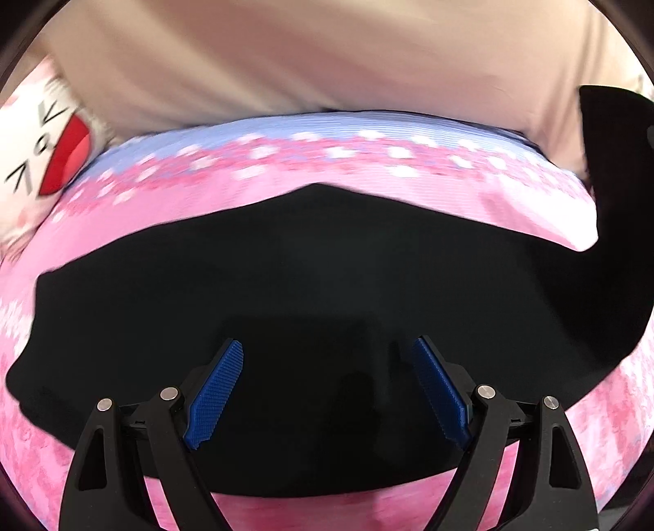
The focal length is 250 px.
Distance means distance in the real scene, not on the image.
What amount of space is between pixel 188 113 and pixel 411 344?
441 millimetres

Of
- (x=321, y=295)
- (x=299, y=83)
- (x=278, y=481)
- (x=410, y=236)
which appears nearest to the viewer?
(x=278, y=481)

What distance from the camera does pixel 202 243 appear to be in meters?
0.154

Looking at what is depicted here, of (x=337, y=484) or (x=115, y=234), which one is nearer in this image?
(x=337, y=484)

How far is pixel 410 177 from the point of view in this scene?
0.822 feet

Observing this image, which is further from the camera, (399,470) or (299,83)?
(299,83)

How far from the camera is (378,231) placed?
169mm

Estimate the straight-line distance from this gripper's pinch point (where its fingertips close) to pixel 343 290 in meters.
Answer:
0.030

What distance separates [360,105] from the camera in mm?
327

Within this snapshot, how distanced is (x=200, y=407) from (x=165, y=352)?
0.073 m

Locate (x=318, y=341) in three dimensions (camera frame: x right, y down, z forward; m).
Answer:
(-0.005, 0.033, 0.120)

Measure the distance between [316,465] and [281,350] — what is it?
0.190 ft

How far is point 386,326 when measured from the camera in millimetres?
124

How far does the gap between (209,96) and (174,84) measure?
0.207 ft

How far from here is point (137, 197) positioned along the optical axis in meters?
0.225

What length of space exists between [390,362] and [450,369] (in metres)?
0.038

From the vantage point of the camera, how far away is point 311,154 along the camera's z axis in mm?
271

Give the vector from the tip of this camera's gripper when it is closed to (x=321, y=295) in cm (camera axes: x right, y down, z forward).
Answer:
(-0.4, -2.3, 1.1)

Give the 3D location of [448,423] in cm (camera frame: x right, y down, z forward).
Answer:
(3.8, 4.8, 6.4)

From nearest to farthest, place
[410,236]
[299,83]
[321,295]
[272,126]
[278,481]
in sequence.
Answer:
[278,481]
[321,295]
[410,236]
[299,83]
[272,126]

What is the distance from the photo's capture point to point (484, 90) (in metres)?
0.251

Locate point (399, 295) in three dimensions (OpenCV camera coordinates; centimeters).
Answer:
(4.1, 1.2, 14.4)

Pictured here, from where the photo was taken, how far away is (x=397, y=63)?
230 mm

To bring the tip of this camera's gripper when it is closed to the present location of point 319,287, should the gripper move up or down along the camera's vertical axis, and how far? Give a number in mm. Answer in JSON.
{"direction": "up", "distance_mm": 27}

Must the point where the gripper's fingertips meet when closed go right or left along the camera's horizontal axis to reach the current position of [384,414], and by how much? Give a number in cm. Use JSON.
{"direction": "right", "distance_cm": 2.5}

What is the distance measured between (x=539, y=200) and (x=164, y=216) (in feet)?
1.525

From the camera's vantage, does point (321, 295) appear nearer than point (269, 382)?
No
